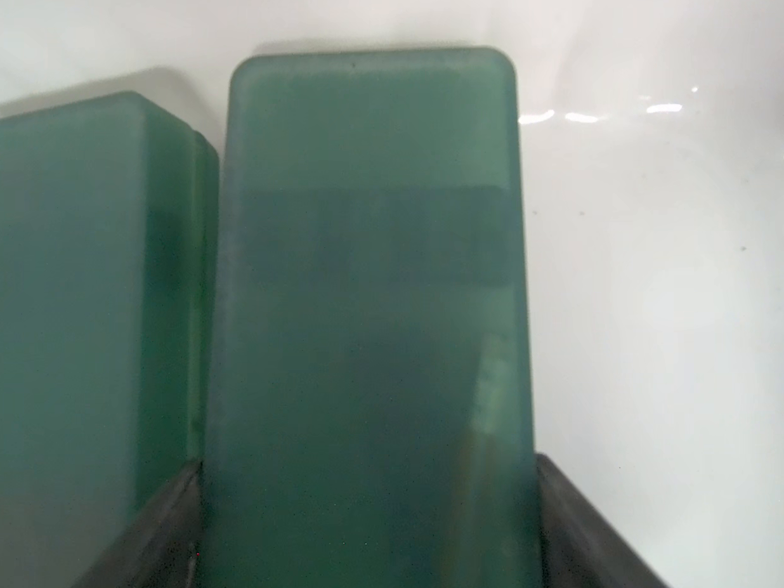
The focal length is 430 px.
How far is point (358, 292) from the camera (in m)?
0.088
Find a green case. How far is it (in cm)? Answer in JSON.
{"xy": [371, 493], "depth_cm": 8.0}
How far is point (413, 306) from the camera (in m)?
0.086
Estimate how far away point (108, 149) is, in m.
0.107
